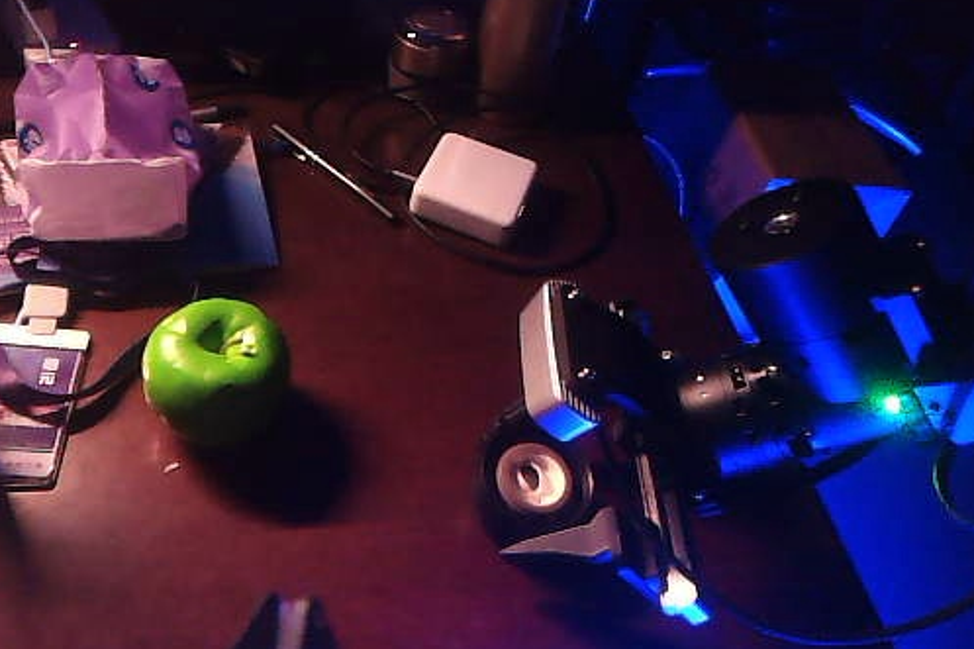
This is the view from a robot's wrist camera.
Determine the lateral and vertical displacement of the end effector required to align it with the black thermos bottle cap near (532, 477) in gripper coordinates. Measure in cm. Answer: right by 8.8, down by 25.1
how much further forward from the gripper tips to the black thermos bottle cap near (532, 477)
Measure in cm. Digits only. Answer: 29.1
